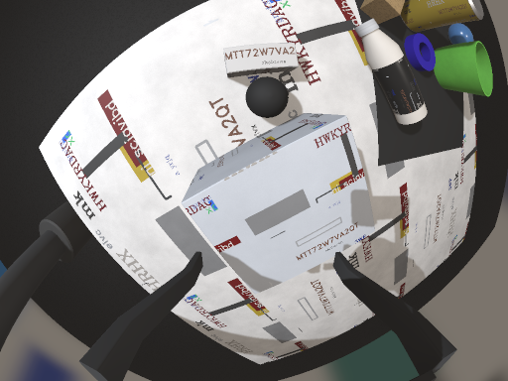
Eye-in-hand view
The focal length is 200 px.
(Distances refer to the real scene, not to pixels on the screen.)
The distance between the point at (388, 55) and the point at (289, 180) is 190 mm.
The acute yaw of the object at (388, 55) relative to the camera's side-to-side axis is 50 degrees.
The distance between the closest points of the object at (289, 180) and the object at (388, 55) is 107 mm.
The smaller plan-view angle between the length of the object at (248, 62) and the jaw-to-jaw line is 9 degrees.
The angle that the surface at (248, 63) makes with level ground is 0 degrees.
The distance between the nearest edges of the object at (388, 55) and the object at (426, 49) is 48 mm.
